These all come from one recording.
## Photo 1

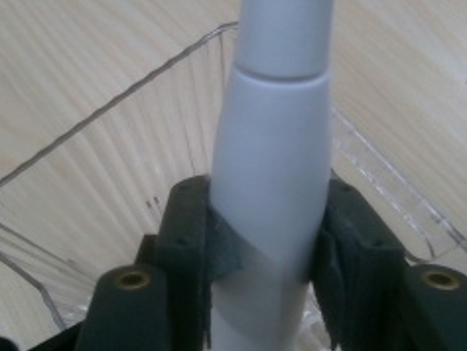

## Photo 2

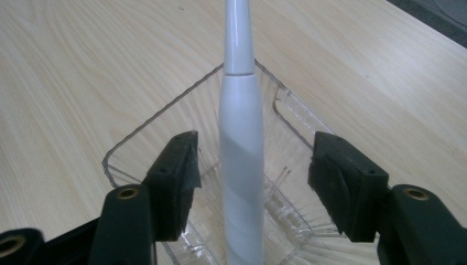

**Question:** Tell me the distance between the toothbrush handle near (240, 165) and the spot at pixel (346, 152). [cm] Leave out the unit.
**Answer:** 5.2

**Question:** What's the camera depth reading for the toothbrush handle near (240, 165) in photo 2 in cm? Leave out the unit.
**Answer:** 11.9

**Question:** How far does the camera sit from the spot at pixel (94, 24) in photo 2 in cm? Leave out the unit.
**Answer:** 29.6

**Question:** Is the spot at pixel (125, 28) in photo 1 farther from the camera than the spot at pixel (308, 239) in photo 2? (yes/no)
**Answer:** Yes

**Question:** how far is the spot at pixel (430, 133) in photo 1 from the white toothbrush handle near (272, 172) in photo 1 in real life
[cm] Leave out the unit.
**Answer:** 19.1

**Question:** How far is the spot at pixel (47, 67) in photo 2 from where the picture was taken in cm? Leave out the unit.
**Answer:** 27.1

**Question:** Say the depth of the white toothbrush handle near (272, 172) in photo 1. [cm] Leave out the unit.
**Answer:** 8.1

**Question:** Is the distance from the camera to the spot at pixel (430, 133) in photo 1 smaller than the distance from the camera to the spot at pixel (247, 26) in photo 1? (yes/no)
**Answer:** No

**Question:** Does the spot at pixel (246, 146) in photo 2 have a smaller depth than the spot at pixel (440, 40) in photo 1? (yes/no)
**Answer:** Yes

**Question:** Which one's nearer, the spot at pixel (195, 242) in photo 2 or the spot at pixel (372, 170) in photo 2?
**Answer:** spot at pixel (372, 170) in photo 2

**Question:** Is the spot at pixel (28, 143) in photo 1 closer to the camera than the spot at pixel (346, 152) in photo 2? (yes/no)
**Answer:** No

